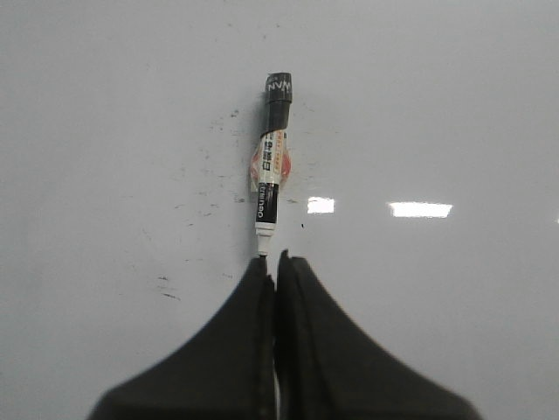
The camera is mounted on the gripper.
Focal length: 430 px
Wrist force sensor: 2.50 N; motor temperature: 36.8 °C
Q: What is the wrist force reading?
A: 2.50 N
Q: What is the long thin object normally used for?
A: Writing or drawing
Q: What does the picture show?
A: A dark gripper is pointed toward a black and white marker on a smudged pale surface.
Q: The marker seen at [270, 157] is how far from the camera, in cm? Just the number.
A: 30.3
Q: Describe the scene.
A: A black and white marker lies on a smooth pale surface, over a round reddish patch with dark smudges around it. Two bright reflections show to the right of it. A dark, blurry gripper reaches in from the bottom edge.
